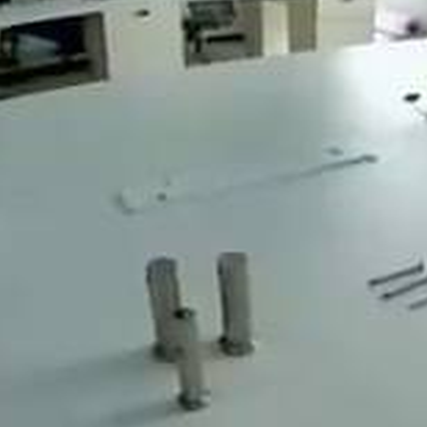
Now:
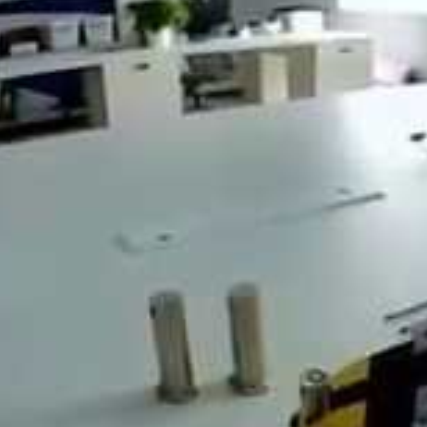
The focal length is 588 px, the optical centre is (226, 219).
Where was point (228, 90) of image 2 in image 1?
[230, 34]
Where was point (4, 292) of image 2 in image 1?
[8, 252]
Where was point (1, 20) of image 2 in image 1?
out of view
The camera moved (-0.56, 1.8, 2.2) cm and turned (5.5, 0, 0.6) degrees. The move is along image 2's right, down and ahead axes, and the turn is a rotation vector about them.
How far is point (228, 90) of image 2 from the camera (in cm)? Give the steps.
Same point in image 1: (230, 34)
Lens distortion: too large to triangulate
Depth by eye ~ 452.5 cm
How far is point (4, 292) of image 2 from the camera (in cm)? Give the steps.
Same point in image 1: (8, 252)
Lens distortion: too large to triangulate
Depth by eye ~ 47.7 cm
